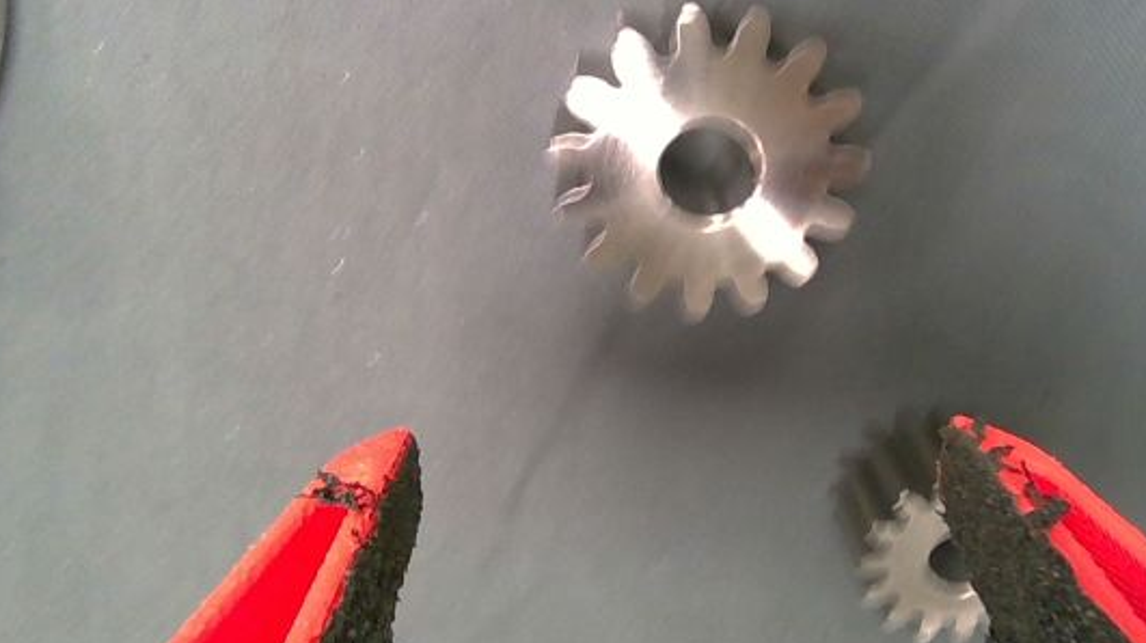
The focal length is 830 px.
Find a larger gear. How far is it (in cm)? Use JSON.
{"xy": [711, 171], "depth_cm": 15.0}
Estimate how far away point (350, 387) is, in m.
0.164
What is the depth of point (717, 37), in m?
0.147
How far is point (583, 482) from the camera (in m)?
0.175
